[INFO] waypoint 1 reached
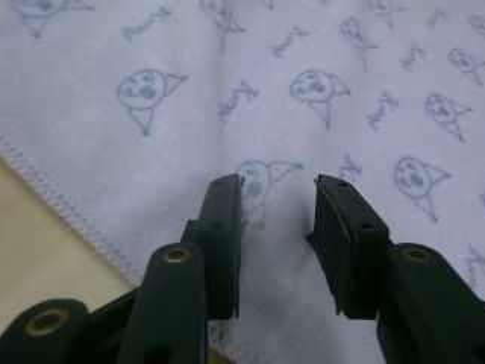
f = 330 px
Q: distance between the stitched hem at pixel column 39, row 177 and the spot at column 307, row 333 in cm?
9.7 centimetres
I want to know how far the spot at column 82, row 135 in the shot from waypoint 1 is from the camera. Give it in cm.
11.9 centimetres
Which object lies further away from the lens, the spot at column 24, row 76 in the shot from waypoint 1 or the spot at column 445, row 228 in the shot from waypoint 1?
The spot at column 445, row 228 in the shot from waypoint 1
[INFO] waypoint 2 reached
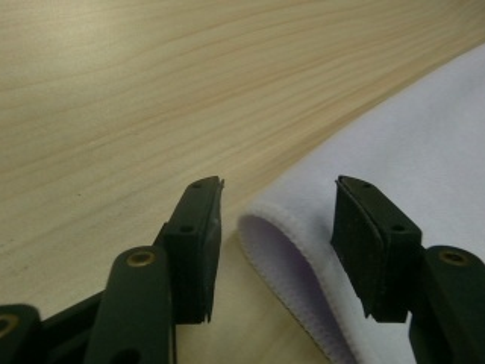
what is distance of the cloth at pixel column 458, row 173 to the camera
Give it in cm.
18.1 centimetres
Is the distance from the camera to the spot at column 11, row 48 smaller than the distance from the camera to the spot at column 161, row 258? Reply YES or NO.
NO
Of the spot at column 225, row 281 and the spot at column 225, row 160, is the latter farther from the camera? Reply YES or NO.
YES
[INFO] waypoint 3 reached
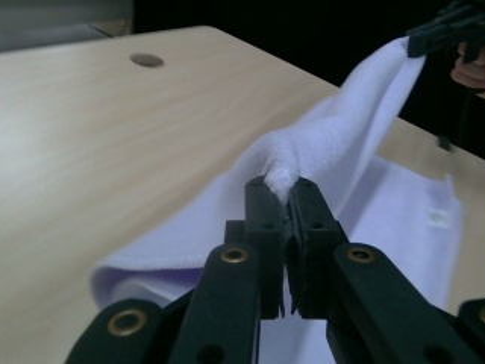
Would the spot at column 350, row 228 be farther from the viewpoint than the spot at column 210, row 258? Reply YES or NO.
YES
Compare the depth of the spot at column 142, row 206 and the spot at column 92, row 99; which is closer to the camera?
The spot at column 142, row 206
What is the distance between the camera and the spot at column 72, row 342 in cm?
19.4 centimetres
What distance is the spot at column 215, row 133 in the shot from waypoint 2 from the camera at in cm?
15.7 centimetres
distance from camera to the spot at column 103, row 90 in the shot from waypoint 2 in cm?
15.2 centimetres
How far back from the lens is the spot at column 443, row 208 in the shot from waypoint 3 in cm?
38.8 centimetres
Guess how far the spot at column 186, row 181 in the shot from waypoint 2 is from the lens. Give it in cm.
14.0 centimetres
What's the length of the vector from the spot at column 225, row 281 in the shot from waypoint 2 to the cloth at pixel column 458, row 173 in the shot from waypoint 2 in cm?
14.6 centimetres
